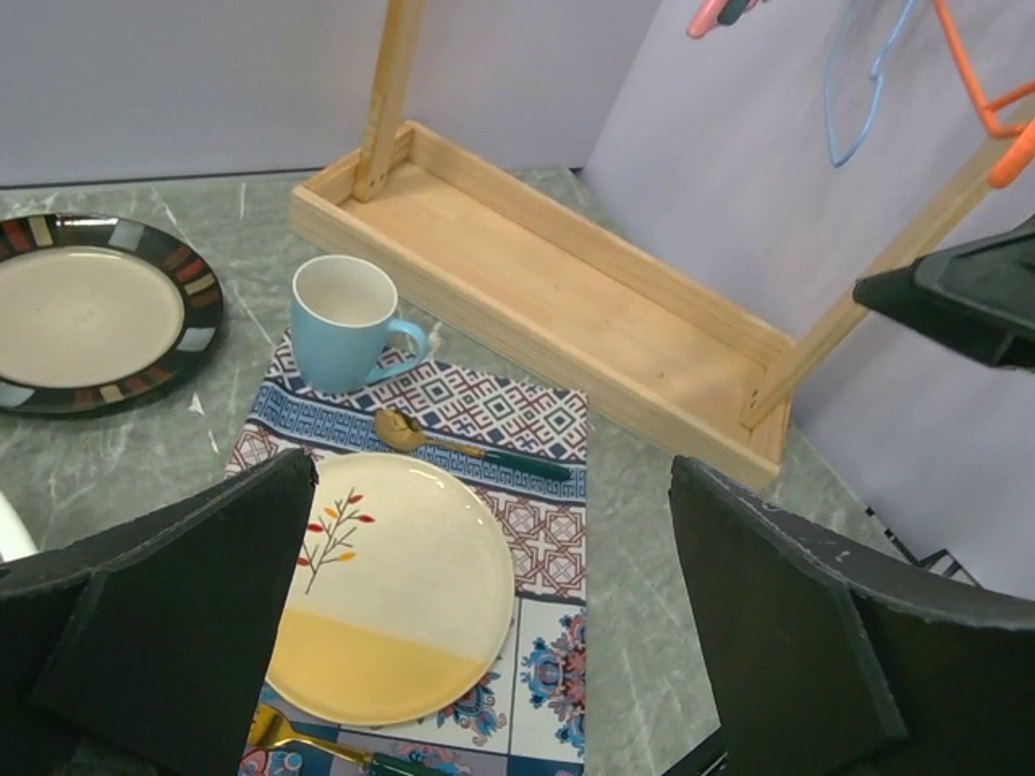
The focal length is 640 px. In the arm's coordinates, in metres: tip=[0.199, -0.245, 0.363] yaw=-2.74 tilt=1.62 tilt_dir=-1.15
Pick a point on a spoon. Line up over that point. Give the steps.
Spoon: pixel (400, 432)
Going straight down, the gripper lands at: (313, 769)
Gap right in the picture ≈ 0.015 m
Gap up in the picture ≈ 0.252 m
Picture right, in the arm's axes = (cos(yaw), sin(yaw)) = (cos(-2.74), sin(-2.74)) = (-0.920, -0.391)
Picture up, in the arm's axes = (-sin(yaw), cos(yaw)) = (0.391, -0.920)
Move = gap right × picture right + gap up × picture up = 0.015 × (-0.920, -0.391) + 0.252 × (0.391, -0.920) = (0.085, -0.238) m
Goal = tip + move = (0.199, -0.245) + (0.085, -0.238) = (0.284, -0.483) m
Distance to move = √(0.085² + (-0.238)²) = 0.253 m
Already lined up (within 0.02 m)? 0.253 ≥ 0.02, so no
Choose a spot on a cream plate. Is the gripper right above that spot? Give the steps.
Cream plate: pixel (400, 598)
Going straight down, the gripper lands at: (313, 769)
Gap right in the picture ≈ 0.037 m
Gap up in the picture ≈ 0.113 m
Picture right, in the arm's axes = (cos(yaw), sin(yaw)) = (cos(-2.74), sin(-2.74)) = (-0.920, -0.391)
Picture up, in the arm's axes = (-sin(yaw), cos(yaw)) = (0.391, -0.920)
Move = gap right × picture right + gap up × picture up = 0.037 × (-0.920, -0.391) + 0.113 × (0.391, -0.920) = (0.010, -0.118) m
Goal = tip + move = (0.199, -0.245) + (0.010, -0.118) = (0.209, -0.363) m
Distance to move = √(0.010² + (-0.118)²) = 0.118 m
Lined up (within 0.02 m)? 0.118 ≥ 0.02, so no
